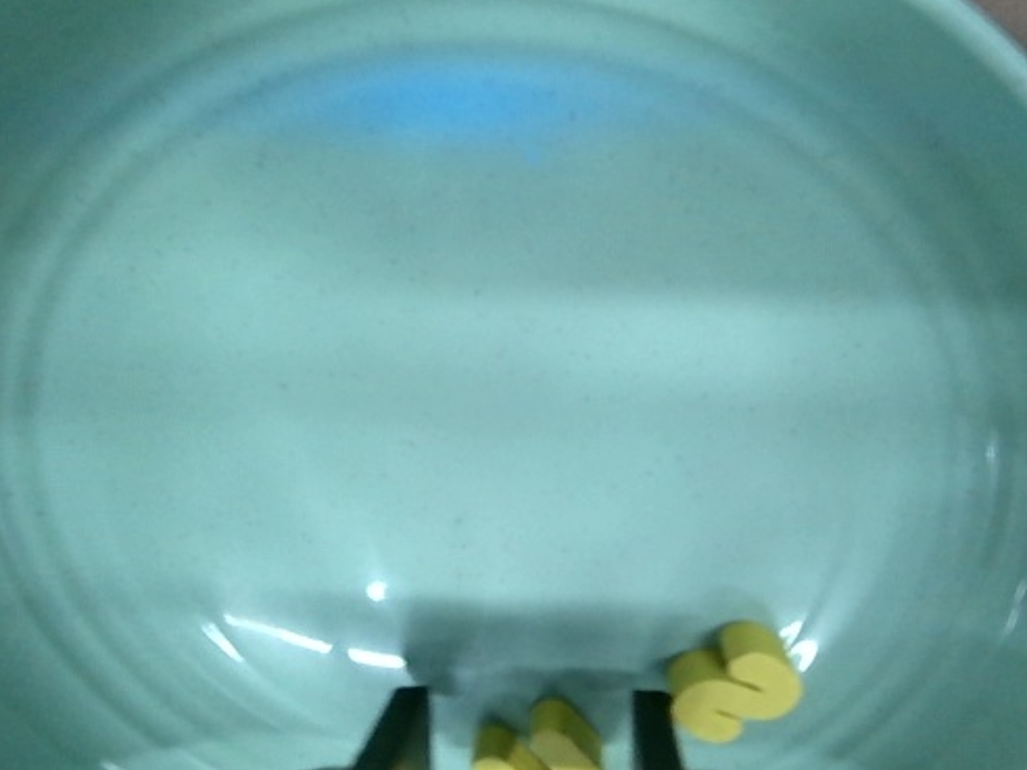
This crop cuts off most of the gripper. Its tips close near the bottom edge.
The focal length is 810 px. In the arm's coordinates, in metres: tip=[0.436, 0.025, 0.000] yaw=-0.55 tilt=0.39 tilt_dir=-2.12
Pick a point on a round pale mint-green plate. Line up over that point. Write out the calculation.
Round pale mint-green plate: at (483, 320)
Where the gripper would land: (534, 737)
Offset right in the picture ~ -0.005 m
Offset up in the picture ~ 0.090 m
Picture right, in the arm's axes = (cos(yaw), sin(yaw)) = (cos(-0.55), sin(-0.55)) = (0.853, -0.523)
Picture up, in the arm's axes = (-sin(yaw), cos(yaw)) = (0.523, 0.853)
Move = offset right * picture right + offset up * picture up = -0.005 * (0.853, -0.523) + 0.090 * (0.523, 0.853) = (0.043, 0.079) m
Goal = tip + move = (0.436, 0.025) + (0.043, 0.079) = (0.479, 0.104) m
Length of the move = sqrt(0.043**2 + 0.079**2) = 0.090 m
Lined up before moving (within 0.02 m)? 0.090 >= 0.02, so no
